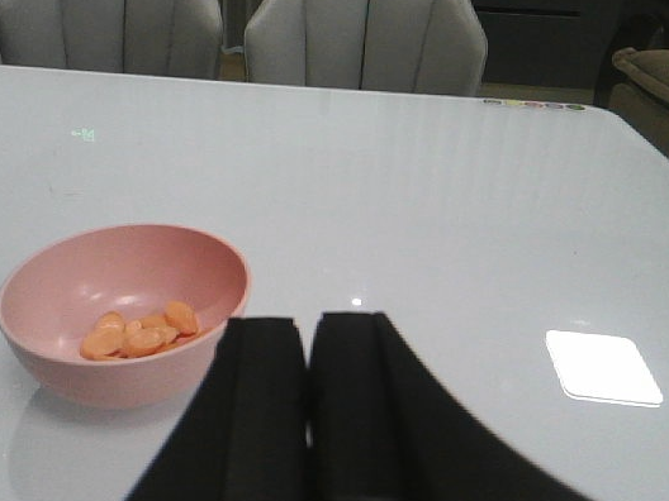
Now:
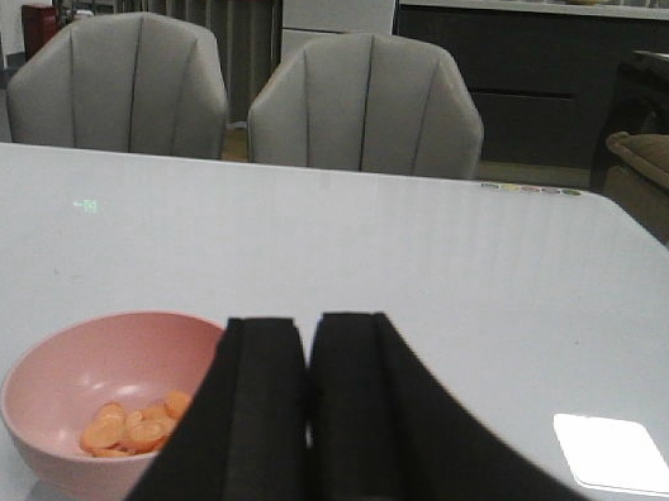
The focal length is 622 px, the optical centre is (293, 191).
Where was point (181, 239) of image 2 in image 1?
[178, 158]
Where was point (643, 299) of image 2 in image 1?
[643, 210]
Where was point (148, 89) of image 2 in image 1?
[141, 8]
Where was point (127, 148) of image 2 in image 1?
[121, 69]
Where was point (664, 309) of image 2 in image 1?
[664, 219]
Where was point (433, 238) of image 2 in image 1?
[433, 154]
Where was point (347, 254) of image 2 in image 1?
[346, 171]
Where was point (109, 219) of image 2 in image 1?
[104, 139]
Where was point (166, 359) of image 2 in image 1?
[164, 271]
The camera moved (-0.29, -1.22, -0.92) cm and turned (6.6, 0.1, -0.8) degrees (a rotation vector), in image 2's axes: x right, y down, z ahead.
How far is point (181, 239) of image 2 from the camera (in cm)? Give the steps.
Match in image 1: (178, 158)
Lens distortion: small
Corrected for the turn = (178, 158) rotated by (-6.6, -0.1, 0.8) degrees = (177, 228)
Parallax in y = 228 - 239 = -11 px
Pixels from centre = 228 - 191 = 37 px
Depth = (focal length * move down - pixels from centre * move ahead) / parallax = (622 * (-1.22) - 37 * (-0.92)) / (-11) = (-758.84 - (-34.04)) / (-11) = -724.8 / (-11) = 65.9 cm
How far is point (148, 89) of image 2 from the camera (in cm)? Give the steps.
Match in image 1: (141, 8)
Lens distortion: small
Corrected for the turn = (141, 8) rotated by (-6.6, -0.1, 0.8) degrees = (146, 82)
Parallax in y = 82 - 89 = -7 px, too small to triangulate
Depth by eye ≈ 143.2 cm
